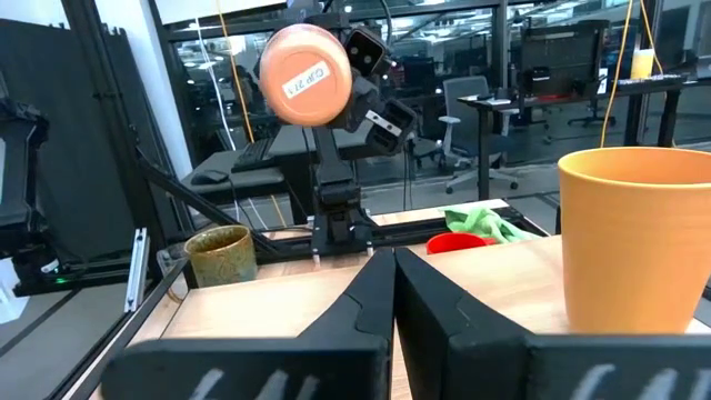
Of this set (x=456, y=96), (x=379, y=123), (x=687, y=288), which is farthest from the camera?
(x=456, y=96)

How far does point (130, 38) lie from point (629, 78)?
4052mm

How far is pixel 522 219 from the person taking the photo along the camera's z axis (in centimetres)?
75.6

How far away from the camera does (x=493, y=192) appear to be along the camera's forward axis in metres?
3.403

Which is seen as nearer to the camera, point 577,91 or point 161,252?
point 161,252

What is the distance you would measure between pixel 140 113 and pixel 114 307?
307.3 centimetres

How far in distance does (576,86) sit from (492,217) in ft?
6.484

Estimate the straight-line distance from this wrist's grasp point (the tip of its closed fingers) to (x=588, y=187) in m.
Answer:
0.152

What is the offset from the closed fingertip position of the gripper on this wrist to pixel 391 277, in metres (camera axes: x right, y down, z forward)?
(-0.004, -0.001, -0.027)

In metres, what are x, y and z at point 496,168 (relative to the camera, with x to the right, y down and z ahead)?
(1.356, -0.315, 3.653)

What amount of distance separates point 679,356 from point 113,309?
80.5 centimetres

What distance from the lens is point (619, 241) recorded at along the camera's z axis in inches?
7.82

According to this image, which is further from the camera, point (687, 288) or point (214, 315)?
point (214, 315)

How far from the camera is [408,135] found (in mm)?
466

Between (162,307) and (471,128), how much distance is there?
10.862 feet

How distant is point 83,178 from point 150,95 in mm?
1090

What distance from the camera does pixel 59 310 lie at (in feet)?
2.171

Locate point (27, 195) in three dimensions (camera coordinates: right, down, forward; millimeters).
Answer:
(-632, -8, 669)

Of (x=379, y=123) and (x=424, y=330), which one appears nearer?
(x=424, y=330)

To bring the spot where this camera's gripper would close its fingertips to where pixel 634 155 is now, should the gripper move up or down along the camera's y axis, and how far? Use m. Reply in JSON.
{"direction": "up", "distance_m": 0.049}

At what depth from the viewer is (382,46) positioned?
0.430 meters

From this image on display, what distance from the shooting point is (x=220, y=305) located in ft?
1.103

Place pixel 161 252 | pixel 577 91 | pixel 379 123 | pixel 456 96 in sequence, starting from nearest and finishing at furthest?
pixel 379 123 < pixel 161 252 < pixel 577 91 < pixel 456 96

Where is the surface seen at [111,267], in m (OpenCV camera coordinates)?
(-0.542, 0.147, 0.768)

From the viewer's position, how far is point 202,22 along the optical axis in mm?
3487

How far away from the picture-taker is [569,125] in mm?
3766

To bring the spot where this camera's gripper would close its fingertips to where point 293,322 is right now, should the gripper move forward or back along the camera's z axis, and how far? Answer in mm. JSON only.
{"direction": "forward", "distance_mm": 192}
